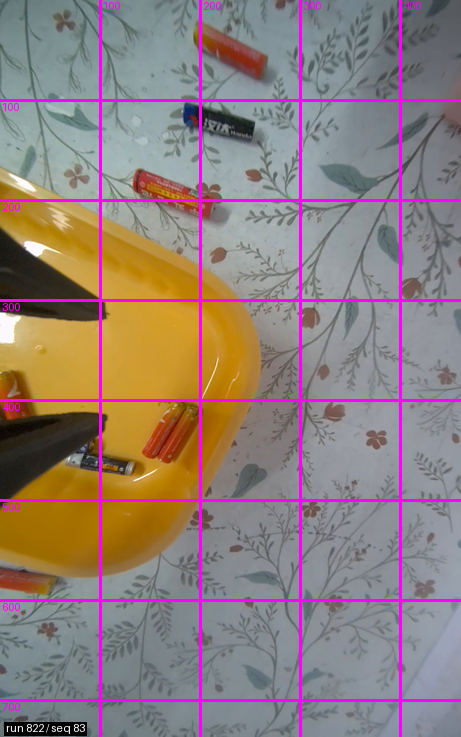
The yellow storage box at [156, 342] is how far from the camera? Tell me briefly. Its depth is about 18.2 cm.
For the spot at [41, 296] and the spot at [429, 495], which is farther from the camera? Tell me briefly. The spot at [429, 495] is further.
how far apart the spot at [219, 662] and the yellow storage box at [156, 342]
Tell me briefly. That's roughly 27.6 cm.
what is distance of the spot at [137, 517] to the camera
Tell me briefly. It's about 17.2 cm away.
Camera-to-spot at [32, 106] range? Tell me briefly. Roughly 16.3 cm from the viewpoint.
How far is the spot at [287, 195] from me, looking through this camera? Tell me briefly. Depth: 18.2 cm.
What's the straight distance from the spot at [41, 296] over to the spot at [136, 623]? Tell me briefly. Best guess: 27.0 cm.
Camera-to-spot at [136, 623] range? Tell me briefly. Its depth is about 21.0 cm.
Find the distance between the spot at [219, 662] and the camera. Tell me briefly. It's about 22.0 cm away.
